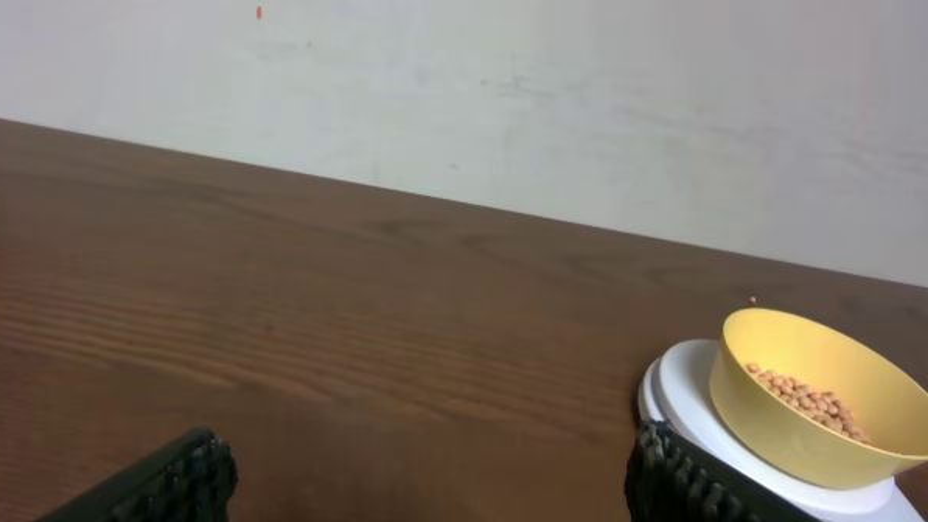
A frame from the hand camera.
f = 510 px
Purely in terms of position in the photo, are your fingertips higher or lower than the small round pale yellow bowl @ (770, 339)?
The fingertips are lower in the photo.
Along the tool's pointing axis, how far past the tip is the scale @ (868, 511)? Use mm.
Depth-wise, along the approach, the scale lies in front of the fingers by 121 mm.
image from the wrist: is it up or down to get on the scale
Aiming the end effector at the scale requires, in the camera image, a move down.
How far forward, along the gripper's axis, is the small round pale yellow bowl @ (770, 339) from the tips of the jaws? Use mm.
Along the tool axis, the small round pale yellow bowl sits beyond the tool tip by 220 mm.
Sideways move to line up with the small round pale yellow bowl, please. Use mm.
The arm's lateral step to align the jaws with the small round pale yellow bowl is 230 mm right.
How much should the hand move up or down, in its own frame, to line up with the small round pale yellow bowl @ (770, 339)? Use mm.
For the arm to point straight at the small round pale yellow bowl @ (770, 339), its up/down shift in the gripper frame is 115 mm down.
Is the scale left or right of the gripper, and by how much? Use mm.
With respect to the gripper tips, the lateral displacement of the scale is 239 mm right.
